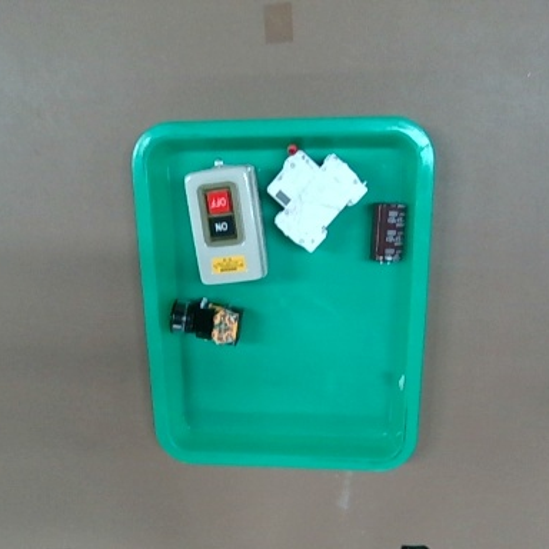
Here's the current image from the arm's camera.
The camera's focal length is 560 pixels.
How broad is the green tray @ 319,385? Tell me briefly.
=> About 262 mm across.
